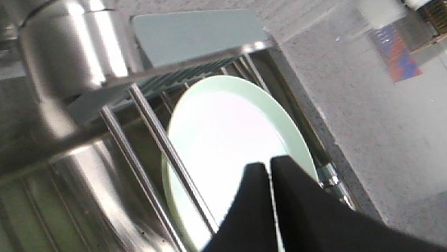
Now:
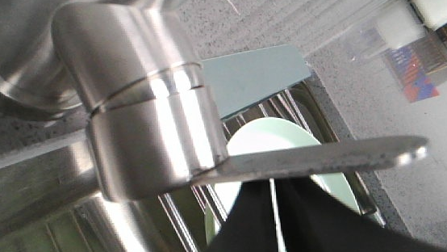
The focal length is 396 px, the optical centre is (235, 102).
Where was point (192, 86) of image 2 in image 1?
[105, 8]
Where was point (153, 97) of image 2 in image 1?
[68, 13]
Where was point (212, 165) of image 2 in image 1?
[126, 74]
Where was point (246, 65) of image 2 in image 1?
[197, 23]
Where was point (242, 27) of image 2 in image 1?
out of view
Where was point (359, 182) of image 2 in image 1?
[315, 137]
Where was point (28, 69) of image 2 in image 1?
out of view
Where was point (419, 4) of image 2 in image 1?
out of view
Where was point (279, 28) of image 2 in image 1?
out of view
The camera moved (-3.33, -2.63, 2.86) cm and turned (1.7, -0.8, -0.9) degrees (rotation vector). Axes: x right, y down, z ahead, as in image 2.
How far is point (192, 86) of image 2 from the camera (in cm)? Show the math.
Same point in image 1: (105, 8)
Lens distortion: small
Corrected for the turn = (105, 8) rotated by (-1.7, 0.8, 0.9) degrees = (113, 19)
Parallax in x = 113 - 192 = -79 px
Pixels from centre = 113 - 235 = -122 px
Depth = (focal length · move right - pixels from centre · move ahead) / parallax = (396 · (-3.33) - (-122) · 2.86) / (-79) = (-1318.68 - (-348.92)) / (-79) = -969.76 / (-79) = 12.3 cm
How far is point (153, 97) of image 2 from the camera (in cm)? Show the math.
Same point in image 1: (68, 13)
Lens distortion: small
Corrected for the turn = (68, 13) rotated by (-1.7, 0.8, 0.9) degrees = (77, 23)
Parallax in x = 77 - 153 = -76 px
Pixels from centre = 77 - 235 = -158 px
Depth = (focal length · move right - pixels from centre · move ahead) / parallax = (396 · (-3.33) - (-158) · 2.86) / (-76) = (-1318.68 - (-451.88)) / (-76) = -866.8 / (-76) = 11.4 cm
